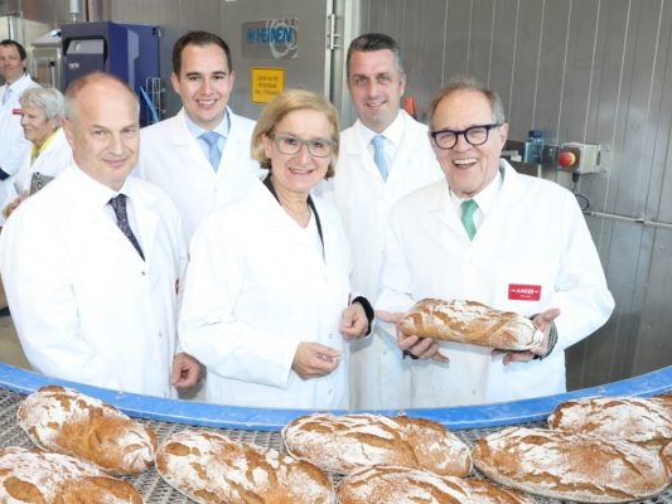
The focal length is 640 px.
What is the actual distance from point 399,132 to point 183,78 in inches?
31.1

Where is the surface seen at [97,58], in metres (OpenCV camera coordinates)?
(-1.71, -1.39, 4.60)

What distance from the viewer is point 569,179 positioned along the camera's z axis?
8.58 feet

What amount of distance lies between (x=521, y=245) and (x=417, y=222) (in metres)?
0.30

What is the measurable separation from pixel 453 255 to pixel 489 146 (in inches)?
12.2

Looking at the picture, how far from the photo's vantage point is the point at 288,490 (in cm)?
89

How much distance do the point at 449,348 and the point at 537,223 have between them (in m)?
0.41

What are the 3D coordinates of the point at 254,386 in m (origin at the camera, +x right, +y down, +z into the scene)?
(-0.22, 0.37, 1.76)

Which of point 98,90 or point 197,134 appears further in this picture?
point 197,134

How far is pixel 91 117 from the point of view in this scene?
1.63 meters

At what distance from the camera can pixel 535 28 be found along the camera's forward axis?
103 inches

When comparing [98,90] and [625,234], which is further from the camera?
[625,234]

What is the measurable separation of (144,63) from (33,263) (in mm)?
3513

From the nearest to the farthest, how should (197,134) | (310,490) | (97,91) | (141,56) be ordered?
(310,490)
(97,91)
(197,134)
(141,56)

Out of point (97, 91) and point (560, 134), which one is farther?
point (560, 134)

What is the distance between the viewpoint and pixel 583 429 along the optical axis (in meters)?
1.07

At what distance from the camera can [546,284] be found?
1.71 metres

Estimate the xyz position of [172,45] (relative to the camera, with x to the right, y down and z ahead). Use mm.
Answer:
(-1177, -1480, 4604)

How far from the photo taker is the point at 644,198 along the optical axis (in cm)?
246

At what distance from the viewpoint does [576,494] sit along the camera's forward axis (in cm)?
92

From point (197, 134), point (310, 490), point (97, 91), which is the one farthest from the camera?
point (197, 134)

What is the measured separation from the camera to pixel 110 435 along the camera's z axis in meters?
1.00

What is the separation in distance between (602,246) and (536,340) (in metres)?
1.33
